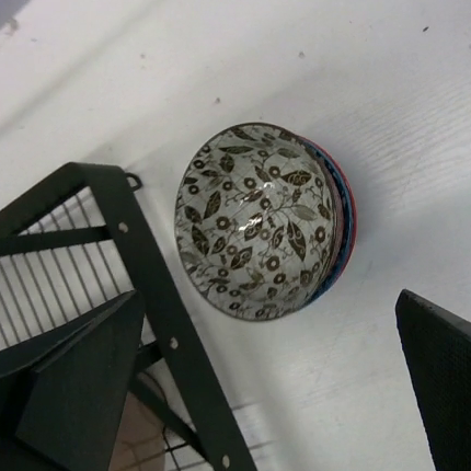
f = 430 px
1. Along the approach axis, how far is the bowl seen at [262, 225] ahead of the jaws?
5 inches.
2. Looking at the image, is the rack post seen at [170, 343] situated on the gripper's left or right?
Left.
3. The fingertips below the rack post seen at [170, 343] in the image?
No.
